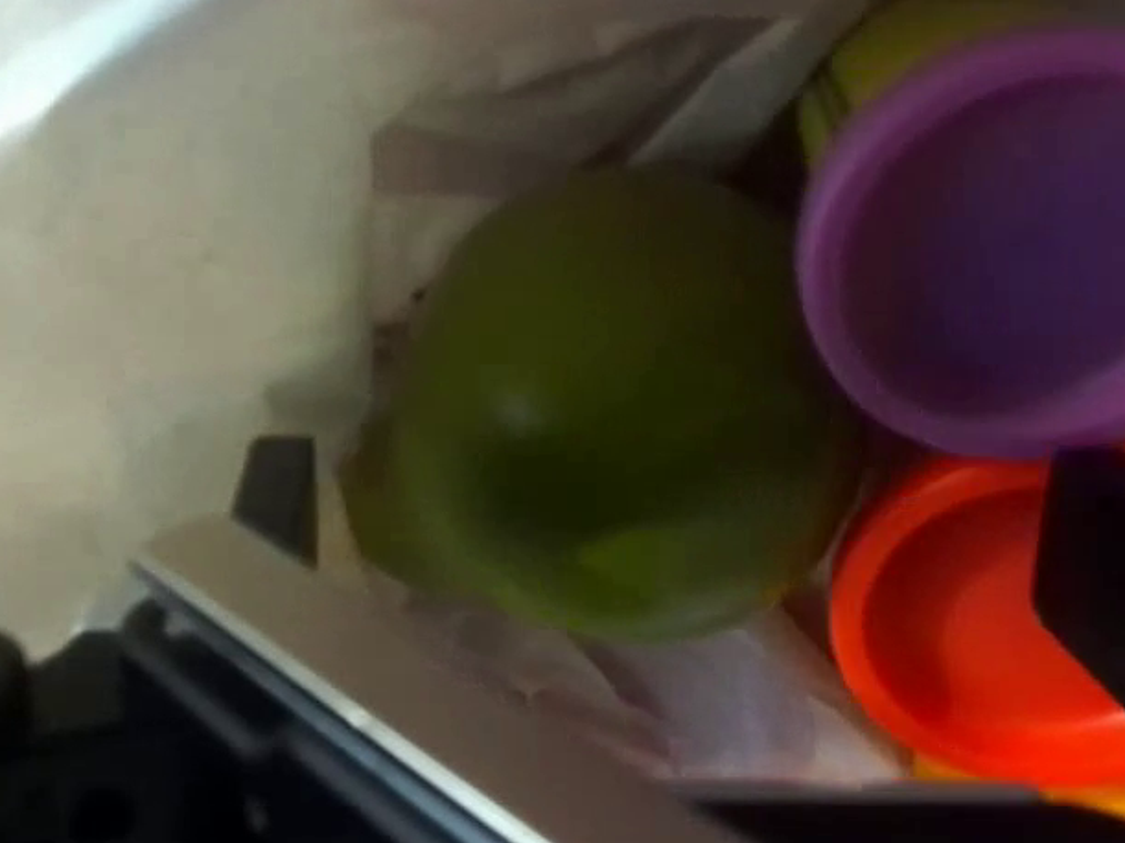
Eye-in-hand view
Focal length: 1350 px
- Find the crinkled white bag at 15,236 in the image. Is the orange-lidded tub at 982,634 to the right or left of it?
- Right
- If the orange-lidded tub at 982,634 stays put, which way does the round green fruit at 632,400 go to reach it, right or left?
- Right
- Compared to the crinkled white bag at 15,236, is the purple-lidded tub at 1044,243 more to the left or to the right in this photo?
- Right
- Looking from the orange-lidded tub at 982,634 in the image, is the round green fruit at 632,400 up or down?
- Up
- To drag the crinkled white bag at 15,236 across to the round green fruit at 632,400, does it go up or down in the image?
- Down
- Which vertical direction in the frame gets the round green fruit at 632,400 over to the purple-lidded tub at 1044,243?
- Up
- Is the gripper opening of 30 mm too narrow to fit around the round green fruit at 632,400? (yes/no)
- Yes
